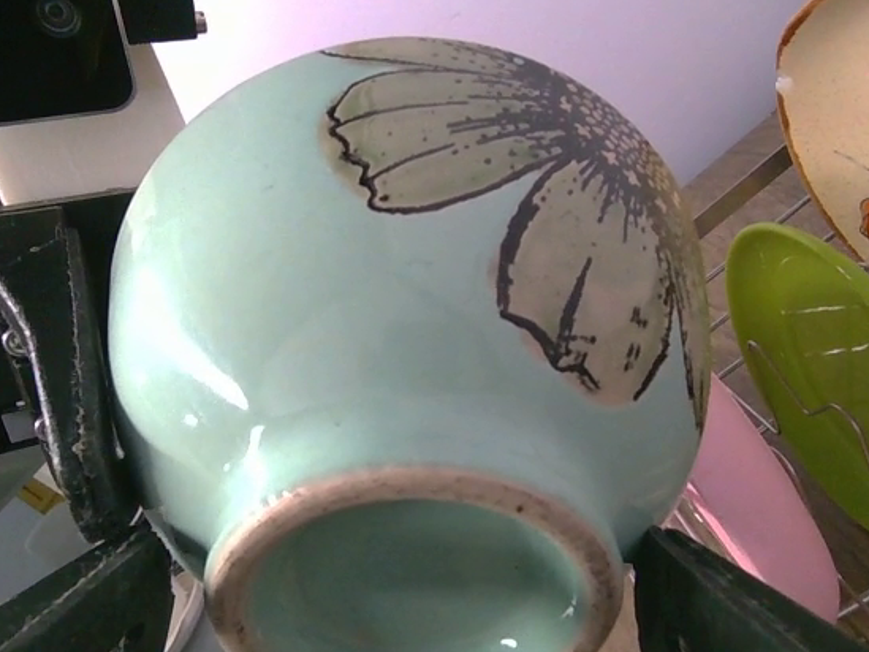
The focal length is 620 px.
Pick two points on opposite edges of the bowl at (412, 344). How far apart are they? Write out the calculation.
Real size ≈ 8.9 cm
Opposite edges: (113, 379), (708, 379)
Size in pixels = 708 - 113 = 595 px
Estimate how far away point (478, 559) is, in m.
0.08
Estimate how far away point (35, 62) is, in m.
0.13
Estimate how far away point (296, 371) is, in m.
0.07
